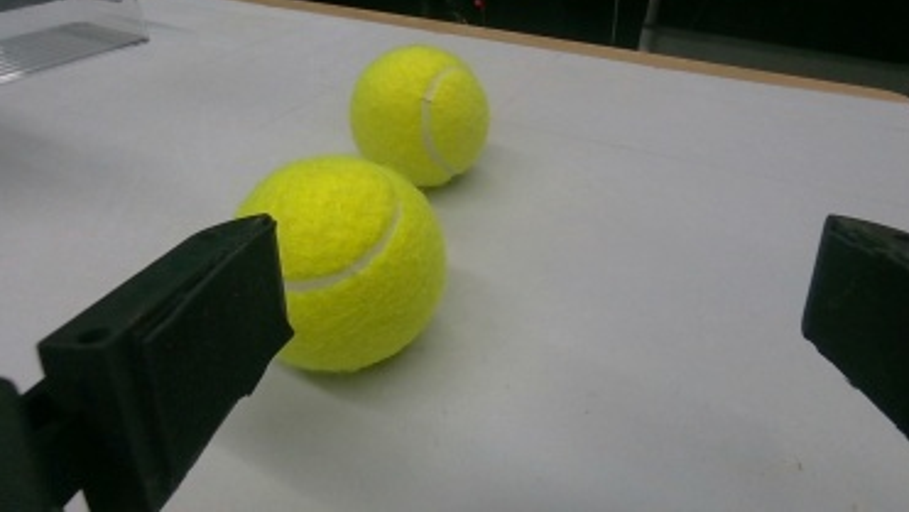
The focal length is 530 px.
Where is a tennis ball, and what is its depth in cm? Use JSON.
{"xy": [361, 243], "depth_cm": 14.0}
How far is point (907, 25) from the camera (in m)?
1.256
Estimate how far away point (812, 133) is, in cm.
33.0
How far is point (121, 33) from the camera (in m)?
0.417
